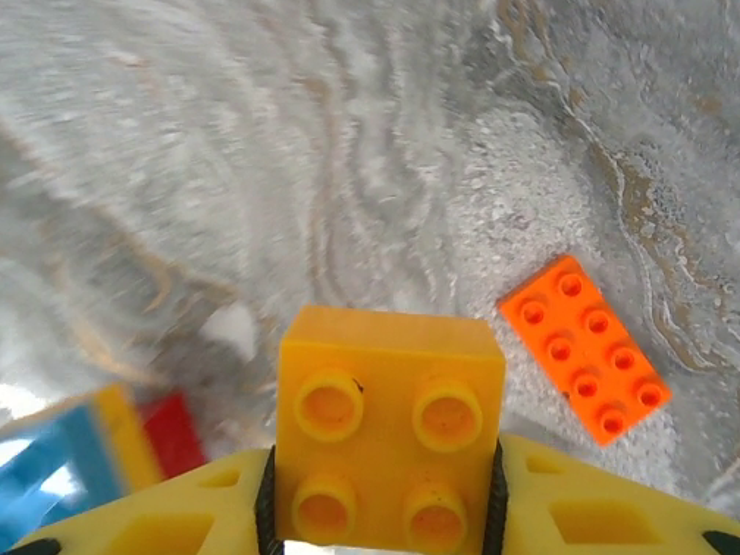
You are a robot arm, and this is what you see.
Point (458,326) and the yellow-orange four-stud brick located at (392,417) sit about 2.0 cm from each other.
The distance from the camera to point (381,467) is 8.5 cm.
Point (513,400) appears at a camera distance of 21.3 cm.
Relative to the camera, point (588,529) sits at a depth of 7.3 cm.
The depth offset of point (201,265) relative to point (441,347) is 12.3 cm.
The depth of the yellow-orange four-stud brick located at (392,417) is 8.3 cm.
Given point (458,326) and the orange brick located at (583,348), the farther one from the lens is the orange brick located at (583,348).
